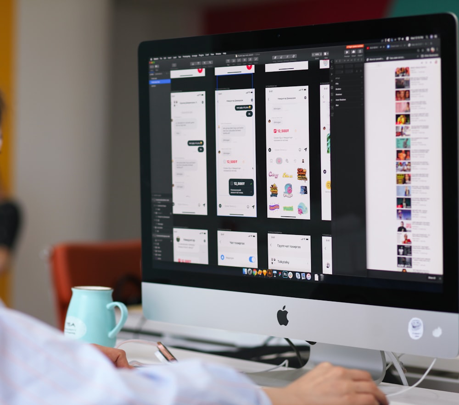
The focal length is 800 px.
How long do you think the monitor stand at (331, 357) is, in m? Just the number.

0.204

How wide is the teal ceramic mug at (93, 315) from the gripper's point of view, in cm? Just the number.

11.2

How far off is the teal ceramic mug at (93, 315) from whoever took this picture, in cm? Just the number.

124.2

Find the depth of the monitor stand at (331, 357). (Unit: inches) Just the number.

47.7

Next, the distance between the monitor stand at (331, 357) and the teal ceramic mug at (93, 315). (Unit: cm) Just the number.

37.2

